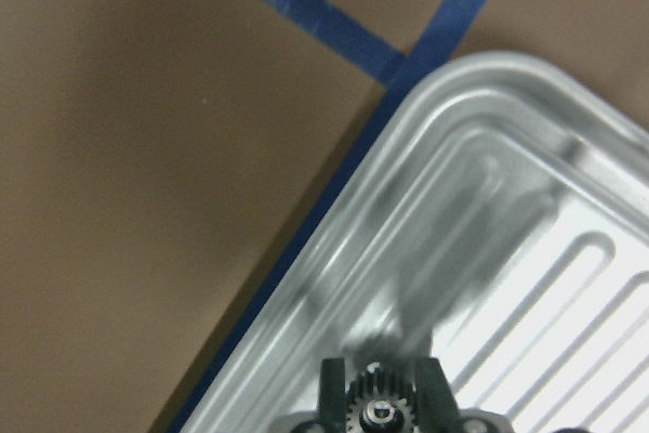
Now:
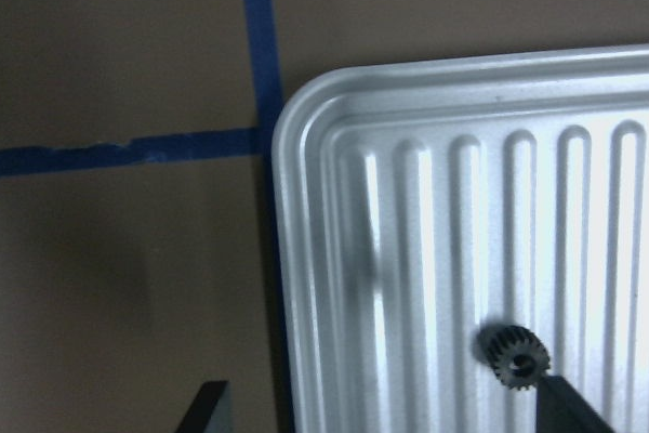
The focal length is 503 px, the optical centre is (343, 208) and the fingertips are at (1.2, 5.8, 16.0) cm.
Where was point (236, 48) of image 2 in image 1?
out of view
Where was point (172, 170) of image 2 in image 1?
[283, 29]
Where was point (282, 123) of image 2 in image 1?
[441, 75]
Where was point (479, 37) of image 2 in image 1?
out of view
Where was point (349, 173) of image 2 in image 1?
[460, 181]
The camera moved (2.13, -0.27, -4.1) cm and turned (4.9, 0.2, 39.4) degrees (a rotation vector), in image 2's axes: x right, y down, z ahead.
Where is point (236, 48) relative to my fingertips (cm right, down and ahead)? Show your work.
In image 1: out of view, so can't triangulate
Depth ~ 17.8 cm
Right of the camera = (x - centre x) * depth / focal length = (236 - 343) * 17.8 / 503 = -3.8 cm
Down from the camera = (y - centre y) * depth / focal length = (48 - 208) * 17.8 / 503 = -5.7 cm
Offset = (right, down, depth) - fingertips = (-3.8, -5.7, 17.8) - (1.2, 5.8, 16.0) = (-5.0, -11.5, 1.8) cm
Between the fingers? no
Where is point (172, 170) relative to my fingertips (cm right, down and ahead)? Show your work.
In image 1: (283, 29)
Lens distortion: small
Corrected for the turn = (283, 29) rotated by (-4.9, -0.2, -39.4) degrees = (199, 150)
Shift in x = 199 - 172 = 27 px
Pixels from centre = 199 - 343 = -144 px
Depth = (focal length * move right - pixels from centre * move ahead) / shift = (503 * 2.13 - (-144) * (-4.1)) / 27 = (1071.39 - 590.4) / 27 = 480.99 / 27 = 17.8 cm
Right of the camera = (x - centre x) * depth / focal length = (172 - 343) * 17.8 / 503 = -6.1 cm
Down from the camera = (y - centre y) * depth / focal length = (170 - 208) * 17.8 / 503 = -1.3 cm
Offset = (right, down, depth) - fingertips = (-6.1, -1.3, 17.8) - (1.2, 5.8, 16.0) = (-7.3, -7.1, 1.8) cm
Between the fingers? no
